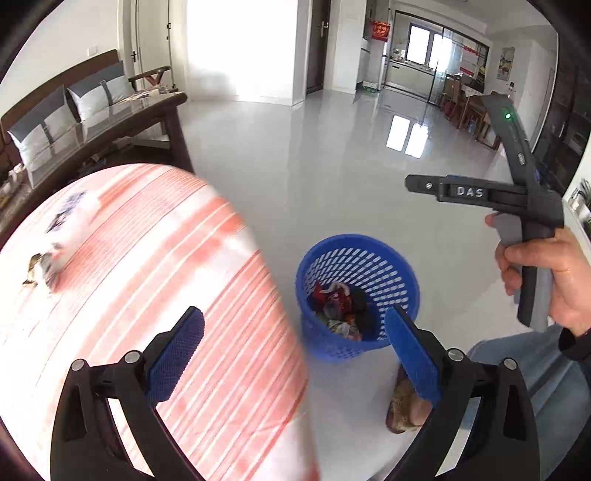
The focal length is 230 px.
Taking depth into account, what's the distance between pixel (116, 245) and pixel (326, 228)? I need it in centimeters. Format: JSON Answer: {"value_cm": 75}
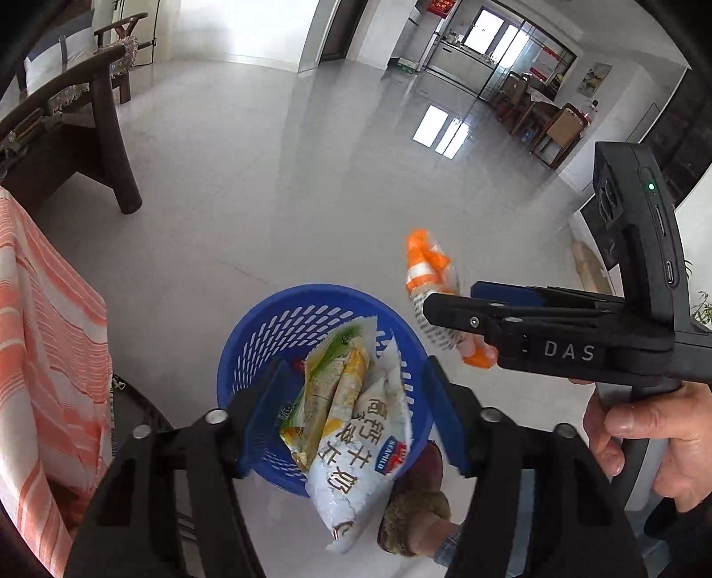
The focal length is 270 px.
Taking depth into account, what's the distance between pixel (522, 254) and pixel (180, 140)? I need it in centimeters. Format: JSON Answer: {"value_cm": 151}
